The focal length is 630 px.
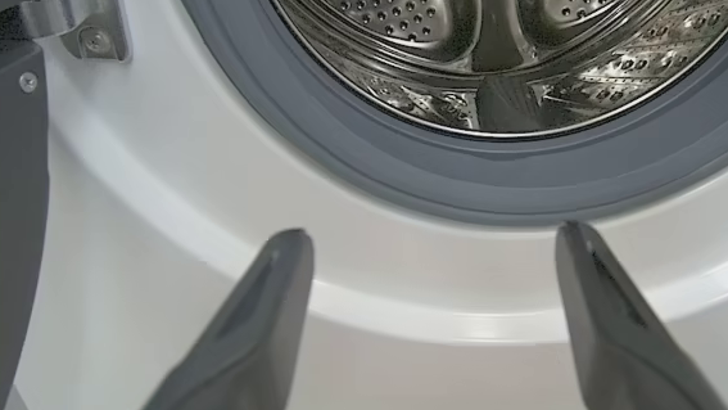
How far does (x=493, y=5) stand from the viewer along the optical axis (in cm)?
58.3

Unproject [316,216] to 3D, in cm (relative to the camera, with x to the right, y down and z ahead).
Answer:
(-2.4, 0.5, 33.7)

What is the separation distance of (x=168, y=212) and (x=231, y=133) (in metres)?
0.053

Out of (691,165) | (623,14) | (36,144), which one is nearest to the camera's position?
(36,144)

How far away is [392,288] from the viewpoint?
0.372 metres

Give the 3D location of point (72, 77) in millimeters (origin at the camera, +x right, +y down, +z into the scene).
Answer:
(-123, -55, 282)

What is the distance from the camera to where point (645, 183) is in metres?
0.321

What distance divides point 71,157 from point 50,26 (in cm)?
7.5

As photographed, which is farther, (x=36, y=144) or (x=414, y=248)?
(x=414, y=248)

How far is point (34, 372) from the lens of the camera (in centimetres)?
40.0

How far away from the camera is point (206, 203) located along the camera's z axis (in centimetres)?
32.9

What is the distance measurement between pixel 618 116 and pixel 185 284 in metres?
0.249

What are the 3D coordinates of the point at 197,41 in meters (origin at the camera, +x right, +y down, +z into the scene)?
(-0.070, -0.069, 0.271)

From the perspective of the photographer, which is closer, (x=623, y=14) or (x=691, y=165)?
(x=691, y=165)

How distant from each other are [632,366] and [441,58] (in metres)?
0.569

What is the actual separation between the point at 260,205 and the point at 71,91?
0.099m

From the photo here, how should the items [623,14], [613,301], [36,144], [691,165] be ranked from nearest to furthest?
1. [613,301]
2. [36,144]
3. [691,165]
4. [623,14]

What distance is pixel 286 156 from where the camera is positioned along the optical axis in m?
0.313

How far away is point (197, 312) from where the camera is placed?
358 mm

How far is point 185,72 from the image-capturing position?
0.282 metres

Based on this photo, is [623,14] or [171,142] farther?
[623,14]

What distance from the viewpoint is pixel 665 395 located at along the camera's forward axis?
0.070 m

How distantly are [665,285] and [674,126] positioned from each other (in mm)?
102
